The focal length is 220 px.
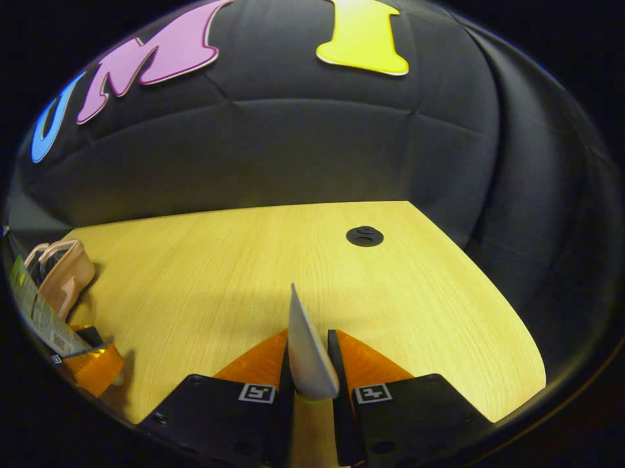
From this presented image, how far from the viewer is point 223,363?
12.9cm

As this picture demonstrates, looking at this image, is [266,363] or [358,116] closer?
[266,363]

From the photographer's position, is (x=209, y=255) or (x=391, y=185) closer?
(x=209, y=255)

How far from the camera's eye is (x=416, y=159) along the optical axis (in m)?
0.351

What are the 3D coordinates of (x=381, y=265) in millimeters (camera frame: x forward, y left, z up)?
(238, -83, -43)

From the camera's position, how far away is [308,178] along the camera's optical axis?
365mm

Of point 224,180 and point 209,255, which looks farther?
point 224,180

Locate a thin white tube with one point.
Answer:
[307, 352]

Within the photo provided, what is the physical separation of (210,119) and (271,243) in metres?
0.253

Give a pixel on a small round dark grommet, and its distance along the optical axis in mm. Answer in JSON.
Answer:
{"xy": [364, 236], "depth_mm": 297}

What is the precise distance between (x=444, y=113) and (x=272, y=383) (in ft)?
1.618

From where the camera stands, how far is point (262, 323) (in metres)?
0.172

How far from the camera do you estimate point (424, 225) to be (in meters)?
0.321

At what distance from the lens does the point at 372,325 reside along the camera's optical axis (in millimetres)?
163

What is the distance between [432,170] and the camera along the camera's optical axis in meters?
0.365

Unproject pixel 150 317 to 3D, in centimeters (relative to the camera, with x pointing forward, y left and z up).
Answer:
(16.3, 18.0, -10.3)

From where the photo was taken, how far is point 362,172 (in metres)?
0.366

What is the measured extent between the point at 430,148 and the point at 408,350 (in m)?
0.392

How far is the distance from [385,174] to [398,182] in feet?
0.117
